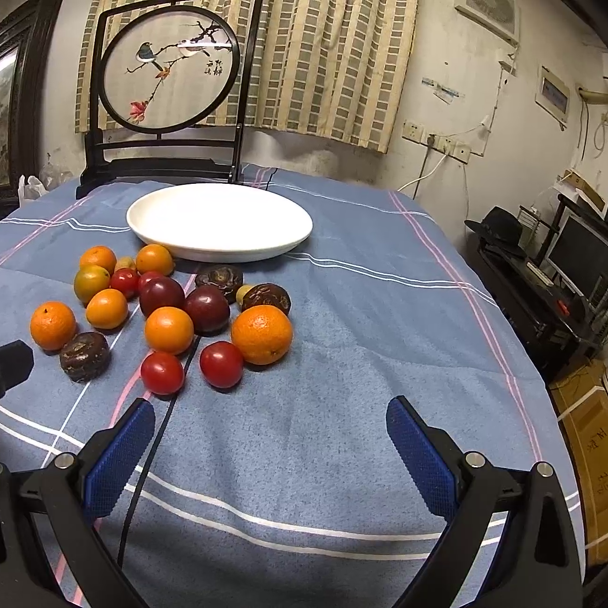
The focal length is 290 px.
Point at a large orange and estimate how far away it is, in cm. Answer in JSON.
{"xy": [261, 335], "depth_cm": 19.9}
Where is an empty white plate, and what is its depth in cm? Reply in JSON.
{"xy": [177, 215], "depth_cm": 40.1}
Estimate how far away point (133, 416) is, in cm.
9.1
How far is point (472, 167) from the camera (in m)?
0.941
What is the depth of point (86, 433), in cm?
14.8
